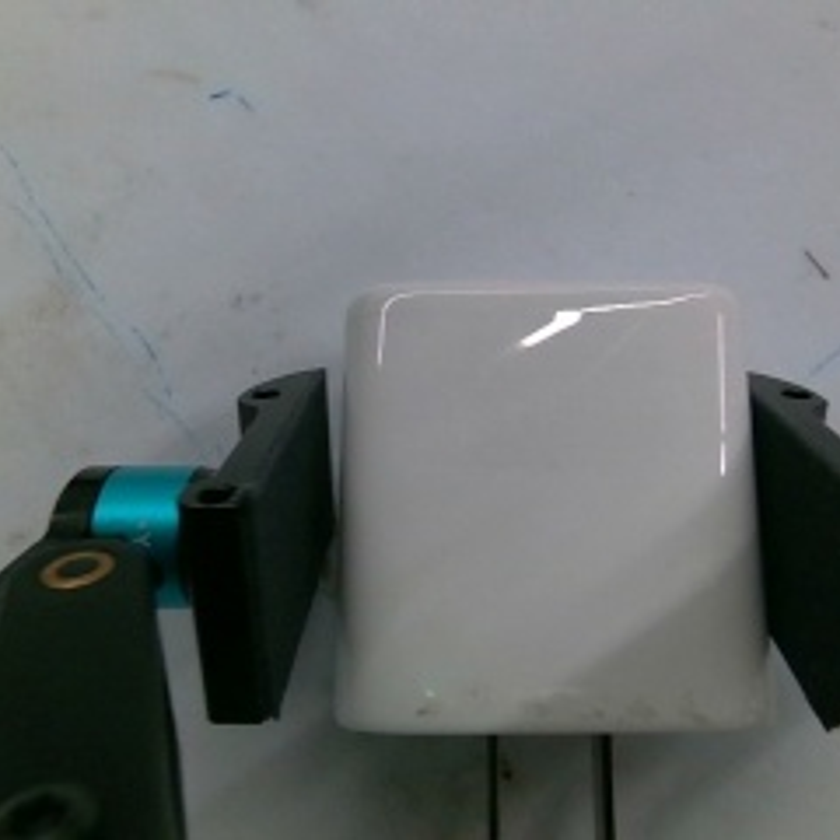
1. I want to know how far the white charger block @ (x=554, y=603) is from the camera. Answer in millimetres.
77 millimetres
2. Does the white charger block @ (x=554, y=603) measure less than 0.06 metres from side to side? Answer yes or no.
yes
